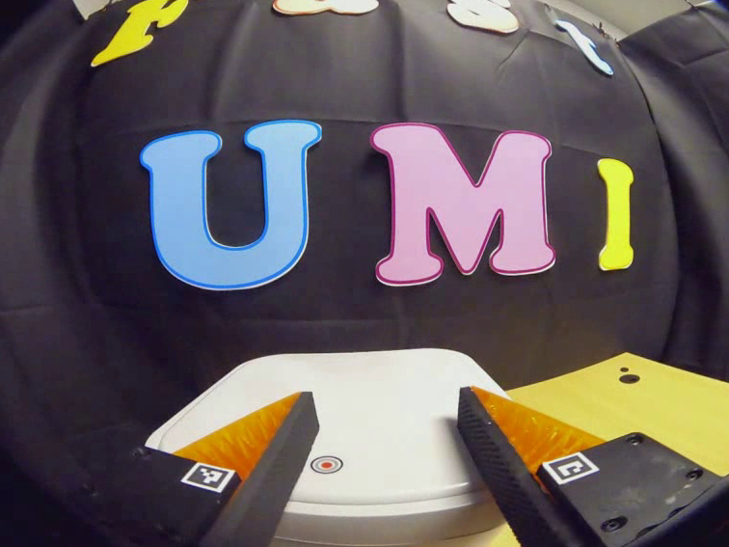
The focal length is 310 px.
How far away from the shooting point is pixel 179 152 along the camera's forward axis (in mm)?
432

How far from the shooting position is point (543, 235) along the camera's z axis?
0.53 m

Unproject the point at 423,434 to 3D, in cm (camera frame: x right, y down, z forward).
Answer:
(3.0, 9.8, 14.1)

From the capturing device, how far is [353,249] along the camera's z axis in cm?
51.6

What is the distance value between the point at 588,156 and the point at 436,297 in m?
0.50

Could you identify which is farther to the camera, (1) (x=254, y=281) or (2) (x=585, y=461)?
(1) (x=254, y=281)

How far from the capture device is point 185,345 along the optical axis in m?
0.53

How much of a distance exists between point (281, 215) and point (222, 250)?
0.12 metres

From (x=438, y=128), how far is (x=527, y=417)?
52.6 centimetres

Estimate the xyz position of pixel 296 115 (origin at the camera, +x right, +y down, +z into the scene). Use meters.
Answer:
(-0.123, -0.308, 0.460)

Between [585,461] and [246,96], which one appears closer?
[585,461]

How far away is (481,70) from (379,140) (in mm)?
295

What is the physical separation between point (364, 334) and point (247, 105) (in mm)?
519

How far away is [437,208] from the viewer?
508 millimetres

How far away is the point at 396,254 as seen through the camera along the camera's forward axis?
1.706 feet

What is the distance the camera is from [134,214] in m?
0.45

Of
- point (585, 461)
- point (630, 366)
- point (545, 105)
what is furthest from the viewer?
point (630, 366)

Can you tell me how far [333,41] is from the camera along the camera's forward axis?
43.0cm

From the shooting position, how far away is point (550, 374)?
2.040ft

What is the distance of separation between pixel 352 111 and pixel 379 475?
55.2 centimetres

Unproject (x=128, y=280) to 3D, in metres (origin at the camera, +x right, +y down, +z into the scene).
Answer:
(-0.468, 0.022, 0.479)

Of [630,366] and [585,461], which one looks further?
[630,366]

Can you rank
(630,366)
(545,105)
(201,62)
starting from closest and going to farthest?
(201,62)
(545,105)
(630,366)
